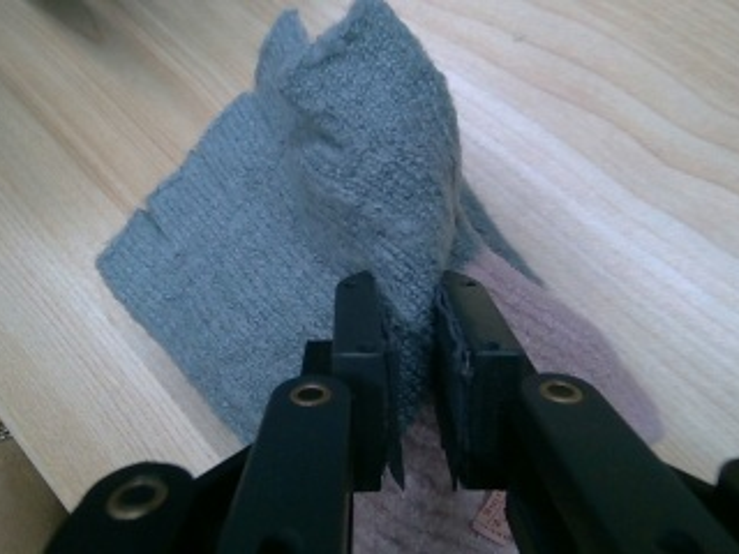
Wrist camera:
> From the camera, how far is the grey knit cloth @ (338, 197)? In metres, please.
I'd estimate 0.105 m.
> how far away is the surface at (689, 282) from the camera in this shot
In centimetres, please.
16.3 cm, roughly.
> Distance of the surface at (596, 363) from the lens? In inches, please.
I'd say 5.7 in.
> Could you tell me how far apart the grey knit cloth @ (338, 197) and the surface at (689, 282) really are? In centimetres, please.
Around 12.5 cm, point to point.
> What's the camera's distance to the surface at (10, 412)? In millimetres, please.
178 mm or so.
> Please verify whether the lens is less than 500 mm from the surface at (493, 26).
Yes
